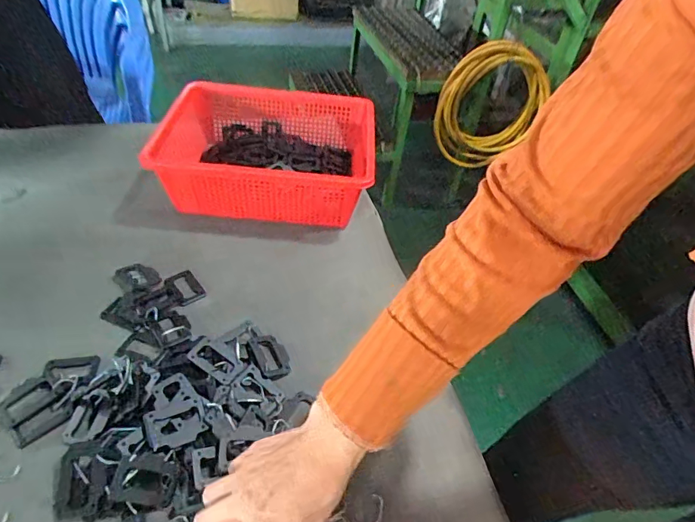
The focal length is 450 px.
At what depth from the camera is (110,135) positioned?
0.710 m

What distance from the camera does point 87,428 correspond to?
1.367ft

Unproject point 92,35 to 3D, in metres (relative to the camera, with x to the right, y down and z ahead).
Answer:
(-0.624, -0.551, 1.101)

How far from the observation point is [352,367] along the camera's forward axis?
0.321m

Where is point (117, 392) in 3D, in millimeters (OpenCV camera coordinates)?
(-222, 126, 434)

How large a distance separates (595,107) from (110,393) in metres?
0.456

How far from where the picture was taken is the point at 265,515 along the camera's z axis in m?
0.306

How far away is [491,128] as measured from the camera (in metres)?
2.242

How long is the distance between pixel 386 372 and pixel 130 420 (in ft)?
0.862

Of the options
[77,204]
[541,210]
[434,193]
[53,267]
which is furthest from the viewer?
[434,193]

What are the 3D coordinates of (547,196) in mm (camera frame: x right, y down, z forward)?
(117, -38, 263)

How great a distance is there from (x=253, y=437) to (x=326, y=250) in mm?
289

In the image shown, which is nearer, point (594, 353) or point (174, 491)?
point (174, 491)

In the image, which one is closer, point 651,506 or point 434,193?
point 651,506

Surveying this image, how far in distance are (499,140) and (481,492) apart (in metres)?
1.385

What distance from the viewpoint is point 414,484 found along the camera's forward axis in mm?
415

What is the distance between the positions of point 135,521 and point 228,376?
0.459 feet

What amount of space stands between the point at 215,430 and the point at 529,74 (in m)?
1.409

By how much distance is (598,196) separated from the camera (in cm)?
25.0

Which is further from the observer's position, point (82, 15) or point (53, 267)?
point (82, 15)

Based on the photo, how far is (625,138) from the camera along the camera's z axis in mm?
223

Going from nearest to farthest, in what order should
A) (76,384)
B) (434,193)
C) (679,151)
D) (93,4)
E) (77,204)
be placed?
(679,151)
(76,384)
(77,204)
(93,4)
(434,193)

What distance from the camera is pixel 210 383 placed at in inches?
17.51
